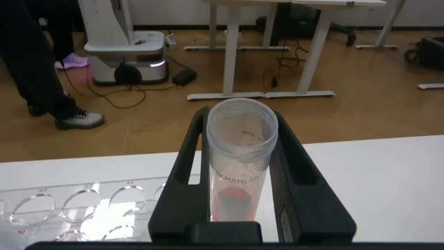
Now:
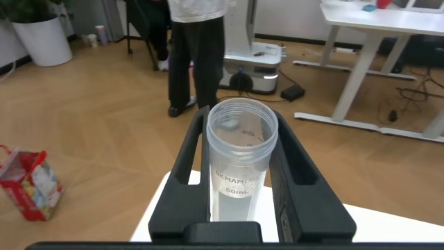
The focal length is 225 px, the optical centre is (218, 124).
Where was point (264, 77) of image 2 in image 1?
[151, 65]
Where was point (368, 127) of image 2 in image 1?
[255, 95]
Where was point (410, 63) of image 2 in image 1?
[283, 36]
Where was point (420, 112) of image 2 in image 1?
[294, 75]
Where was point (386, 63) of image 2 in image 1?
[264, 38]
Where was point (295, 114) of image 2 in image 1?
[188, 97]
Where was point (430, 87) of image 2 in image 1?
[300, 54]
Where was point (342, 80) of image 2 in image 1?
hidden
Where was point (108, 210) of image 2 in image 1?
out of view
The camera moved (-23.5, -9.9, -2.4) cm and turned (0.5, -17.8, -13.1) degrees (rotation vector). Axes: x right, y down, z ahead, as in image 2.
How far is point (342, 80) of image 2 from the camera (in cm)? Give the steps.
In image 1: hidden, so can't triangulate
Estimated depth ≈ 213.8 cm
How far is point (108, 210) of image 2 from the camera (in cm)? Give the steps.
In image 1: out of view, so can't triangulate
Estimated depth ≈ 107.9 cm
